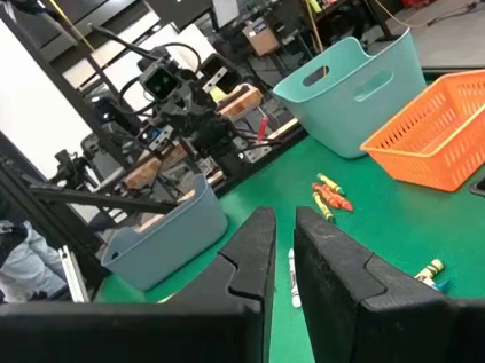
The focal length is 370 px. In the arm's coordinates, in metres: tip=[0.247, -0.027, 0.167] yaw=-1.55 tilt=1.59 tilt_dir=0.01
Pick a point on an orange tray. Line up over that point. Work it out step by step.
Orange tray: at (459, 139)
Where the gripper would land: below the picture
Error right in the picture ≈ 0.129 m
Error up in the picture ≈ 0.240 m
Picture right, in the arm's axes = (cos(yaw), sin(yaw)) = (cos(-1.55), sin(-1.55)) = (0.021, -1.000)
Picture up, in the arm's axes = (-sin(yaw), cos(yaw)) = (1.000, 0.021)
Move = error right × picture right + error up × picture up = 0.129 × (0.021, -1.000) + 0.240 × (1.000, 0.021) = (0.243, -0.124) m
Goal = tip + move = (0.247, -0.027) + (0.243, -0.124) = (0.490, -0.151) m
Distance to move = √(0.243² + (-0.124)²) = 0.273 m
Lined up before the move (within 0.02 m)? 0.273 ≥ 0.02, so no
